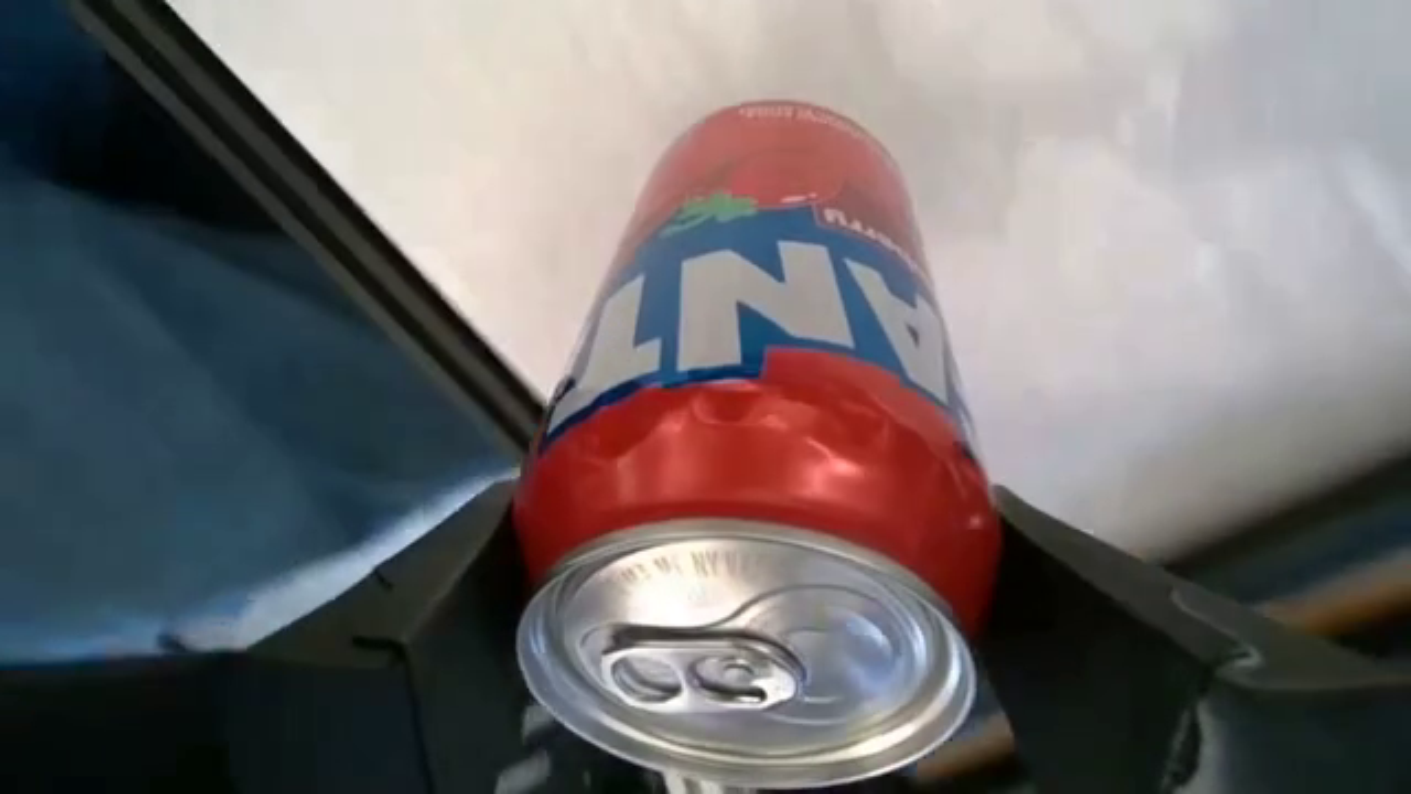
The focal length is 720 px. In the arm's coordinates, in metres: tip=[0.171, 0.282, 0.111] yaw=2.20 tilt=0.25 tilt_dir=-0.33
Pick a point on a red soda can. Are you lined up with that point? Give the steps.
Red soda can: at (759, 420)
Where the gripper would land: (773, 516)
Offset right in the picture ~ -0.001 m
Offset up in the picture ~ 0.028 m
Picture right, in the arm's axes = (cos(yaw), sin(yaw)) = (cos(2.20), sin(2.20)) = (-0.589, 0.808)
Picture up, in the arm's axes = (-sin(yaw), cos(yaw)) = (-0.808, -0.589)
Move = offset right * picture right + offset up * picture up = -0.001 * (-0.589, 0.808) + 0.028 * (-0.808, -0.589) = (-0.022, -0.017) m
Target = tip + move = (0.171, 0.282) + (-0.022, -0.017) = (0.149, 0.265) m
Length of the move = sqrt((-0.022)**2 + (-0.017)**2) = 0.028 m
Lined up (within 0.02 m)? 0.028 >= 0.02, so no
